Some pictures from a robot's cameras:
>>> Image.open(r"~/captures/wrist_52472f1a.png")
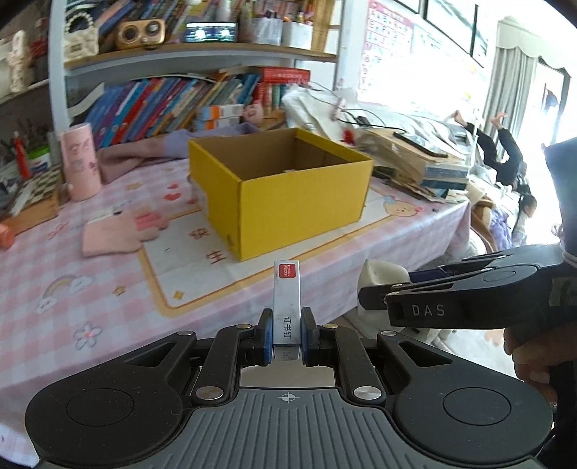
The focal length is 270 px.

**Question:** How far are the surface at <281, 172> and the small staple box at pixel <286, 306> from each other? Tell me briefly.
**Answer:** Best guess: 48.3 centimetres.

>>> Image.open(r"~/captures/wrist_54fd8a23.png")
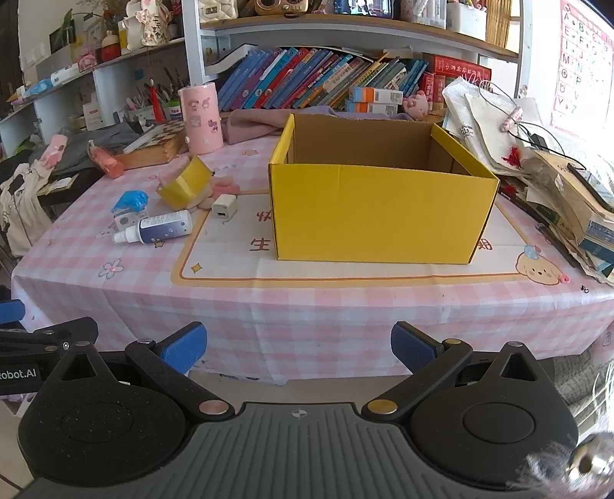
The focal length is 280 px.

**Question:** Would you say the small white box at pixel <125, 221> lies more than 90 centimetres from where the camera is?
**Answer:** No.

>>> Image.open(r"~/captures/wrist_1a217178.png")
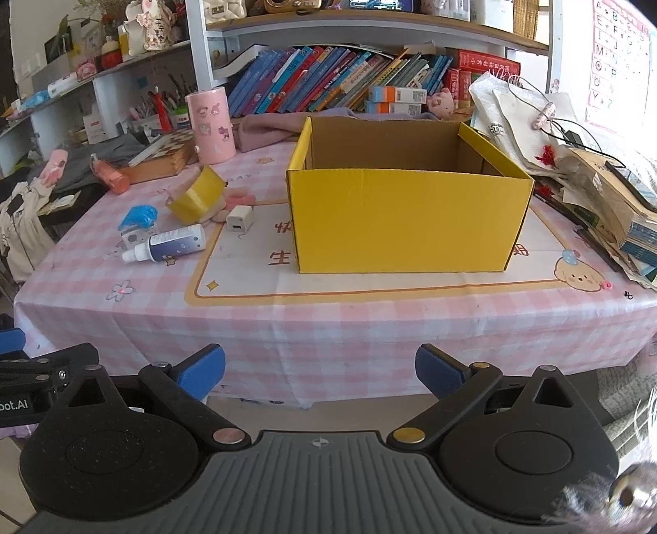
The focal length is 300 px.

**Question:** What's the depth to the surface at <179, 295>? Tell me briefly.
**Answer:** About 31.3 centimetres from the camera.

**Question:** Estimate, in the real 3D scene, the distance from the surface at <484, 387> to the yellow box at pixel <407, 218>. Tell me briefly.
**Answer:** I'd say 21.9 centimetres.

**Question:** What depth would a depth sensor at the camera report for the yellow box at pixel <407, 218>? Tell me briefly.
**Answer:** The camera is 27.2 centimetres from the yellow box at pixel <407, 218>.

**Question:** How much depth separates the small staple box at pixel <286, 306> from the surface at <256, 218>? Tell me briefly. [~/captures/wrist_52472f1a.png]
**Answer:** by 19.9 centimetres

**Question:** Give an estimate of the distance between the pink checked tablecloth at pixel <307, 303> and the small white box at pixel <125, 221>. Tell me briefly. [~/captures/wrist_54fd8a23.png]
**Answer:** Looks like 30.0 centimetres.

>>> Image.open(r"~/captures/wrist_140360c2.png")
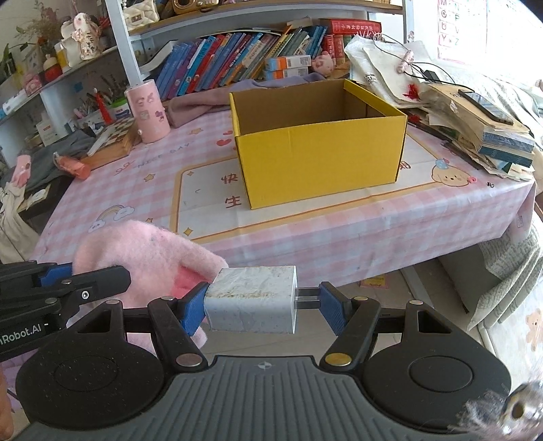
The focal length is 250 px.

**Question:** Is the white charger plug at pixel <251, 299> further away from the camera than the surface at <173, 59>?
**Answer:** No.

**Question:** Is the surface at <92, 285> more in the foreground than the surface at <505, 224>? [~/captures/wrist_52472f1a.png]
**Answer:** Yes.

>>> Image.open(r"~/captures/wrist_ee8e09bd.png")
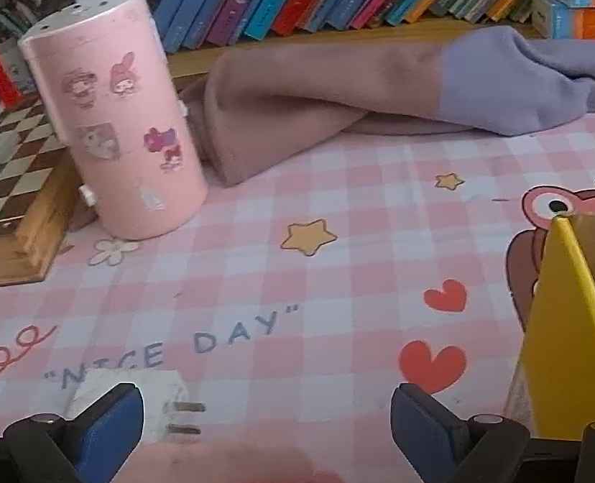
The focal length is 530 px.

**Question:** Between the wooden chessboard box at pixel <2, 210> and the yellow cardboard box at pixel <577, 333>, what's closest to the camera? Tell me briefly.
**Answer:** The yellow cardboard box, it seems.

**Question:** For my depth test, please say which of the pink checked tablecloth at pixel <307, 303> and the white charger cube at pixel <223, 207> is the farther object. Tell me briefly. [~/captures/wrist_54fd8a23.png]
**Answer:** The white charger cube is farther.

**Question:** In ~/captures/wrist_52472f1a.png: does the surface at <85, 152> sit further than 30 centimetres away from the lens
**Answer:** Yes.

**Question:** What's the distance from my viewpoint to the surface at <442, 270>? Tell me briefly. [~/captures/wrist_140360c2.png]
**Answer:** I'd say 98.1 centimetres.

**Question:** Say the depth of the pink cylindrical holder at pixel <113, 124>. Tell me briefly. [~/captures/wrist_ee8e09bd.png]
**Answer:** About 31.6 centimetres.

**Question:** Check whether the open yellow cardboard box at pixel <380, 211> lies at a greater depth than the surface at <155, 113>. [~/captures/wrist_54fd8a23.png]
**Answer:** No.

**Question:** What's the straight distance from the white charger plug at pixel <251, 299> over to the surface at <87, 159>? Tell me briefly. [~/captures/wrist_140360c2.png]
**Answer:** 66.2 centimetres

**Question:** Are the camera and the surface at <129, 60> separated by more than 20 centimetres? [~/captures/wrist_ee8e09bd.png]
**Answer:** Yes.

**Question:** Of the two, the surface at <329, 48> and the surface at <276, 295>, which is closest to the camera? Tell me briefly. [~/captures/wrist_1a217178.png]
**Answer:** The surface at <276, 295> is the nearer one.

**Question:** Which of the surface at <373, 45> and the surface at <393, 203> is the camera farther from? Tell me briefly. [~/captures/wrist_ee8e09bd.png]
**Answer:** It's the surface at <373, 45>.

